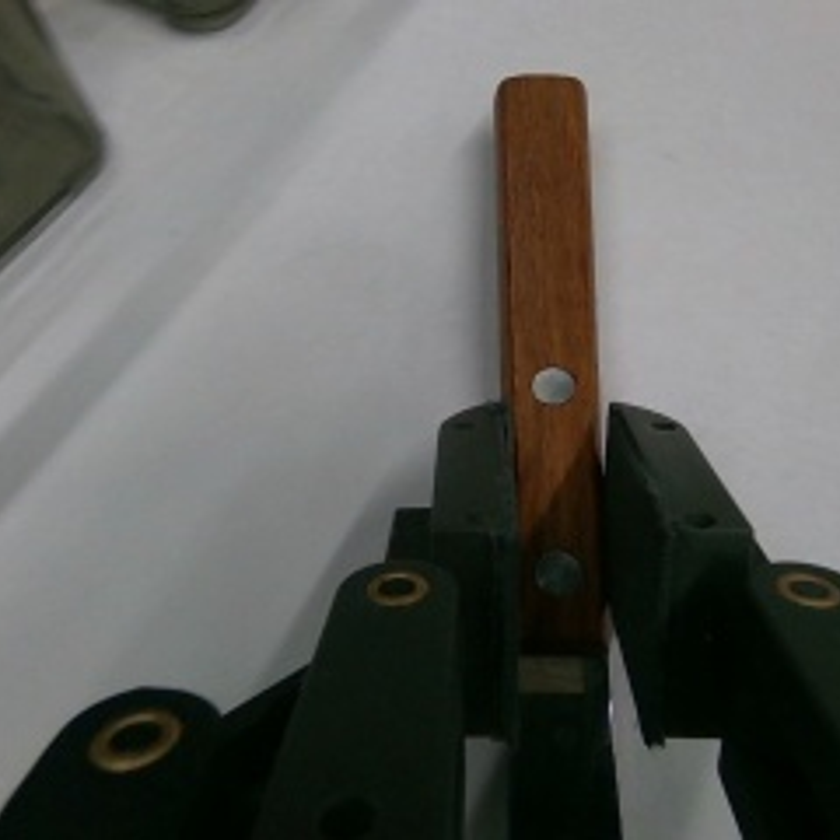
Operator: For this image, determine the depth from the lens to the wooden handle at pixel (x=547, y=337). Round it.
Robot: From the viewpoint of this photo, the wooden handle at pixel (x=547, y=337) is 10 cm away.
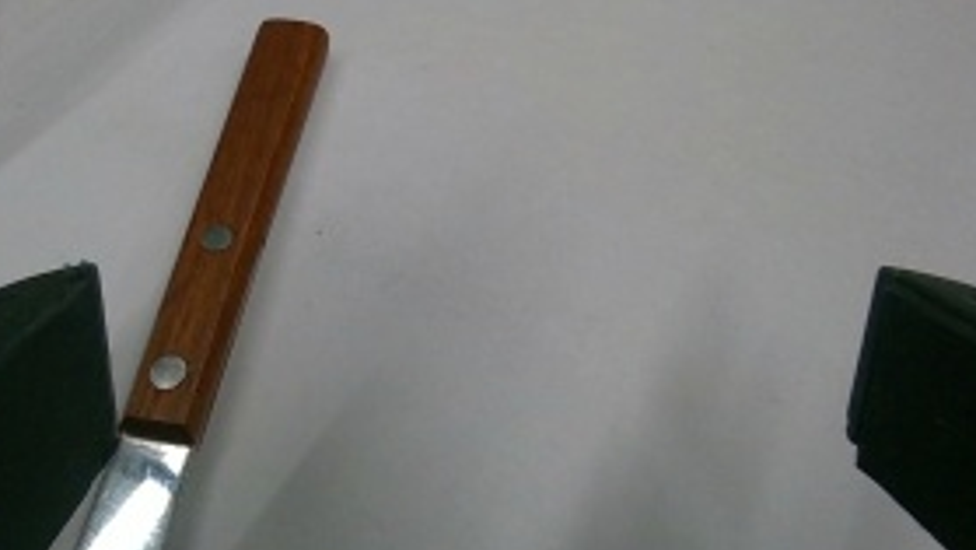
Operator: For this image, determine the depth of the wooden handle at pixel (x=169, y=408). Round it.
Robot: From the viewpoint of this photo, the wooden handle at pixel (x=169, y=408) is 12 cm away.
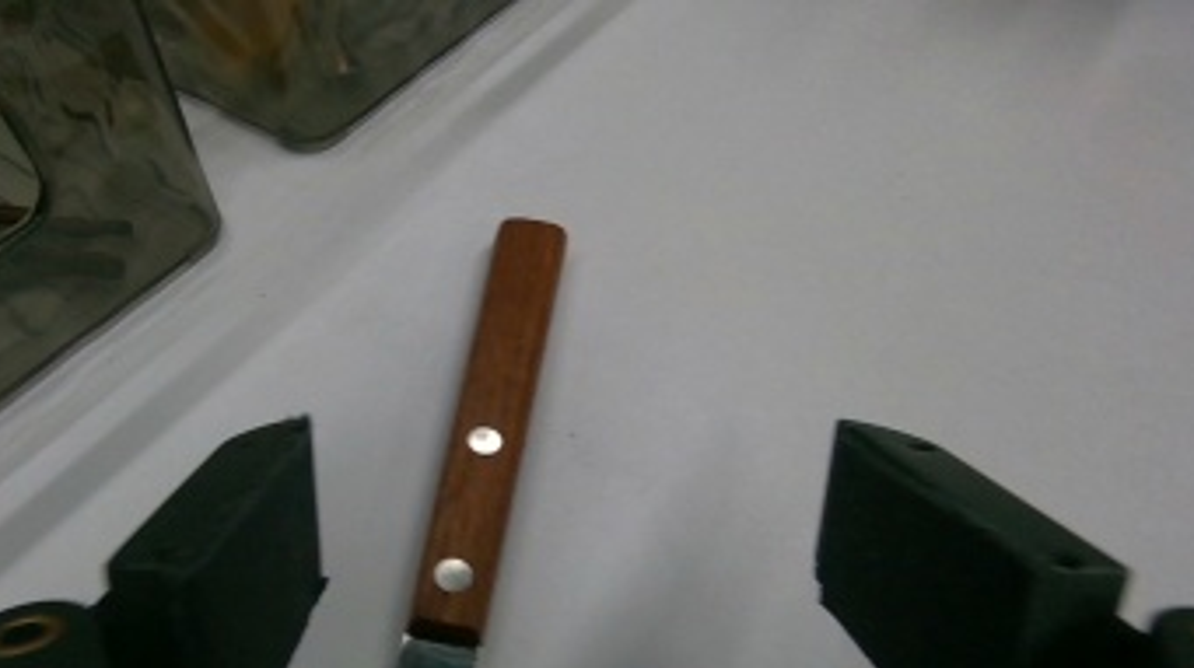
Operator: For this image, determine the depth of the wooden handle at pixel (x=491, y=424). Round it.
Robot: From the viewpoint of this photo, the wooden handle at pixel (x=491, y=424) is 15 cm away.
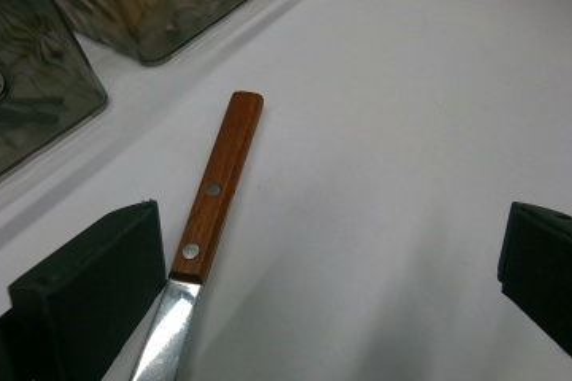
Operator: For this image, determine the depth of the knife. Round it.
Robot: From the viewpoint of this photo, the knife is 13 cm away.
